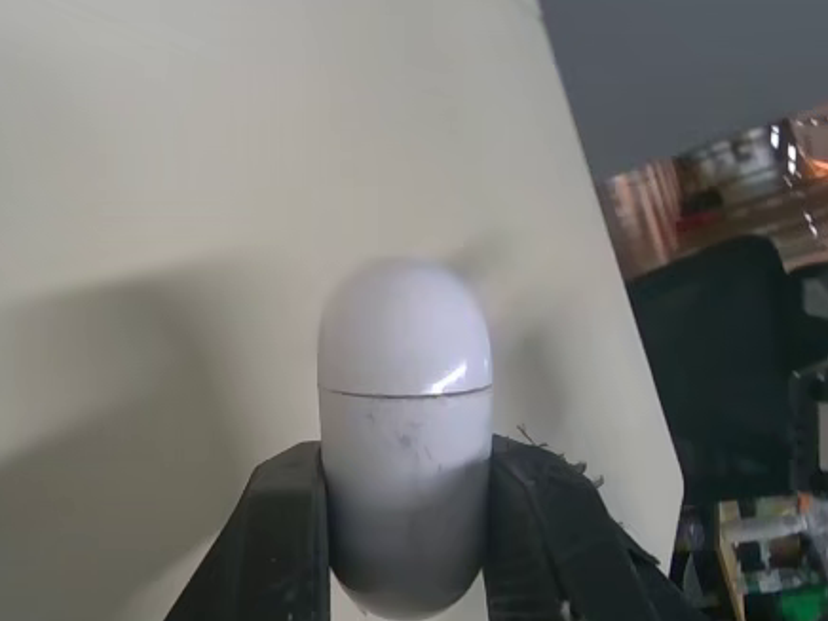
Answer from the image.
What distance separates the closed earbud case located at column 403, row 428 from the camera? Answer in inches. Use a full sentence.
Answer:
Seen from the camera, the closed earbud case located at column 403, row 428 lies at a depth of 3.1 in.
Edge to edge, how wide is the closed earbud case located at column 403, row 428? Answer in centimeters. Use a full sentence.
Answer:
The closed earbud case located at column 403, row 428 measures 1.9 cm across.
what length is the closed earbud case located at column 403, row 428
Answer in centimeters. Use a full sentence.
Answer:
In the real world, the longest dimension of the closed earbud case located at column 403, row 428 is about 4.2 cm.
